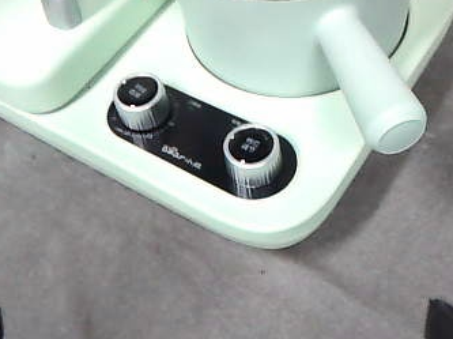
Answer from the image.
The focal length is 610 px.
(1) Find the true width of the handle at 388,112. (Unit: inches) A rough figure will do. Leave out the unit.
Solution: 1
